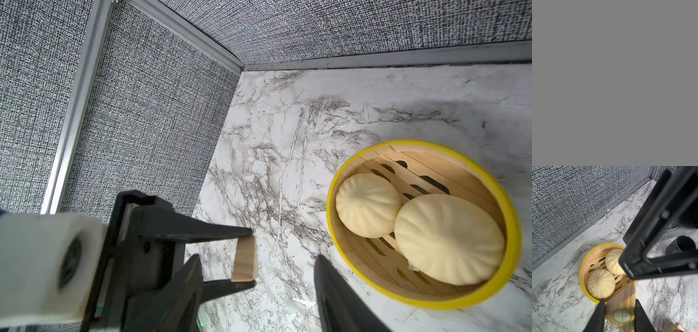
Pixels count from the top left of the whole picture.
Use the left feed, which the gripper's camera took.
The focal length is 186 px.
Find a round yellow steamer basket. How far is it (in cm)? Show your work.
Location: (426, 302)
Edge pixels: (387, 297), (460, 153)
Apparent span = √((460 − 387)² + (297 − 153)²) = 161 px
Physical span ≈ 15.2 cm
Distance = focal length × physical span ÷ apparent span = 186 × 15.2 ÷ 161 = 17.6 cm
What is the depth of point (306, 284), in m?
0.327
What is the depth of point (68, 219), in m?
0.079
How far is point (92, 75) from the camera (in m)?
0.484
